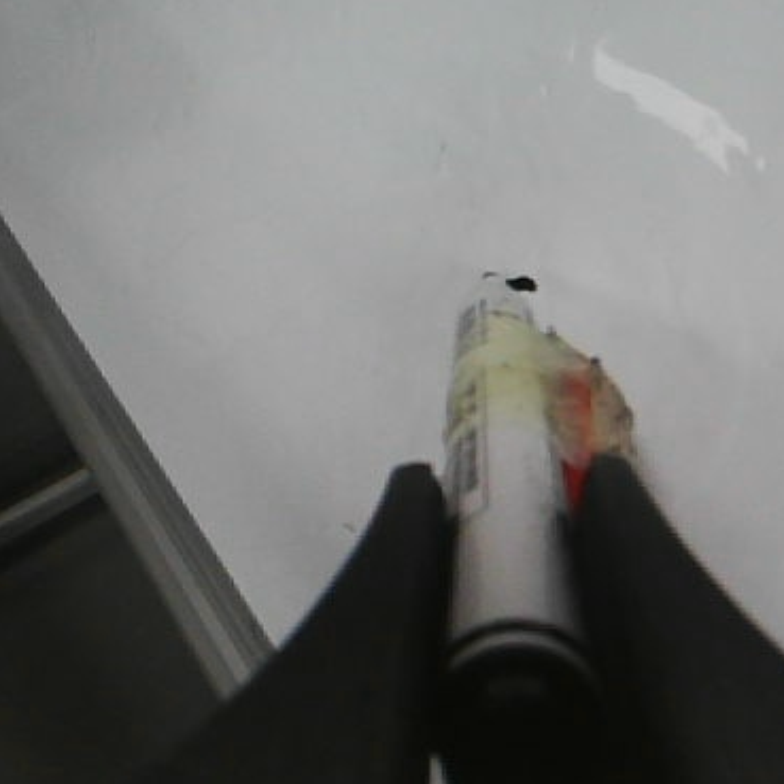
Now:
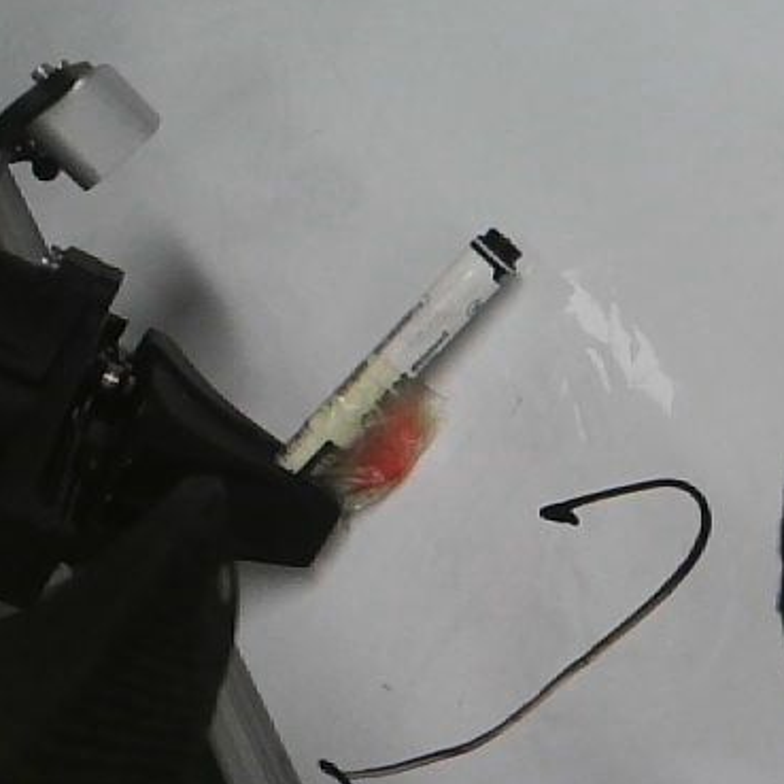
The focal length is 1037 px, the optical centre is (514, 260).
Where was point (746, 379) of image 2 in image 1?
[726, 41]
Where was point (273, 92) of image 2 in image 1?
out of view
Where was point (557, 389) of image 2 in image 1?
[489, 118]
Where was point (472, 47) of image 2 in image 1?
out of view
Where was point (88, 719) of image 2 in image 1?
on the gripper
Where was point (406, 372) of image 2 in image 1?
moved
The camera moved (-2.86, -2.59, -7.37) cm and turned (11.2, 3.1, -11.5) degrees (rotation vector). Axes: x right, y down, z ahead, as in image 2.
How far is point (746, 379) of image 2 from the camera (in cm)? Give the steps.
Match in image 1: (726, 41)
Lens distortion: small
Corrected for the turn = (726, 41) rotated by (-11.2, -3.1, 11.5) degrees = (683, 286)
Shift in y = 286 - 379 = -93 px
Pixels from centre = 286 - 260 = 26 px
Depth = (focal length × move down - pixels from centre × move ahead) / shift = (1037 × (-2.59) - 26 × (-7.37)) / (-93) = (-2685.83 - (-191.62)) / (-93) = -2494.21 / (-93) = 26.8 cm
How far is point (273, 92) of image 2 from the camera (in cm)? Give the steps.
Match in image 1: out of view, so can't triangulate
Depth ≈ 42.7 cm
